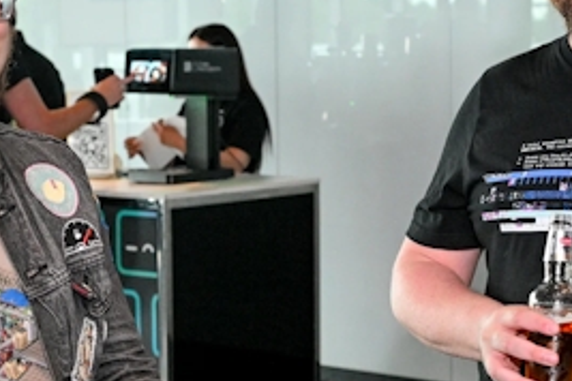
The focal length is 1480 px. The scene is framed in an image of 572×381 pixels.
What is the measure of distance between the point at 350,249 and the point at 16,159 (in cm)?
438

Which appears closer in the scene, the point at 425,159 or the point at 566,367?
the point at 566,367

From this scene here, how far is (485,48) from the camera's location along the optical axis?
5966 millimetres

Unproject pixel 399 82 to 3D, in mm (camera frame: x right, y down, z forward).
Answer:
(480, -457, 6228)

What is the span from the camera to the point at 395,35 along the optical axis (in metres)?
6.25

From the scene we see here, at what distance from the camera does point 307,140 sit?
21.5 ft

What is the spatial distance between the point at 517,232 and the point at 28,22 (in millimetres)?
6028

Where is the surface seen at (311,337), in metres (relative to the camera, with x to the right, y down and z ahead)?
(0.09, 0.52, 5.20)

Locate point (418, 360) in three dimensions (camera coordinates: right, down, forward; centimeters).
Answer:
(56, 72, 622)

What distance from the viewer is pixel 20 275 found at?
6.49 ft

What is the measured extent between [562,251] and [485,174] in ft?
0.98

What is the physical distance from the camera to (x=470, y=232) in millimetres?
2202

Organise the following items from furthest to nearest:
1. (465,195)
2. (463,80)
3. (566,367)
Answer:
(463,80) > (465,195) > (566,367)

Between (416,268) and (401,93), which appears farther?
(401,93)

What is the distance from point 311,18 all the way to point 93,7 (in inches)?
55.0

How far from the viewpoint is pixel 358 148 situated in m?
6.36

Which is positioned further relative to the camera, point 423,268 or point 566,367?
point 423,268

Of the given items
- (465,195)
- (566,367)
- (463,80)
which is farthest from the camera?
(463,80)

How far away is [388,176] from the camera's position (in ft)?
20.6

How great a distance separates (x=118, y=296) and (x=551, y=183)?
0.64 metres

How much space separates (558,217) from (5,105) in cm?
329

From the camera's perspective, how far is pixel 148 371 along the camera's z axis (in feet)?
6.93

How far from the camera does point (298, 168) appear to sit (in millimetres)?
6632
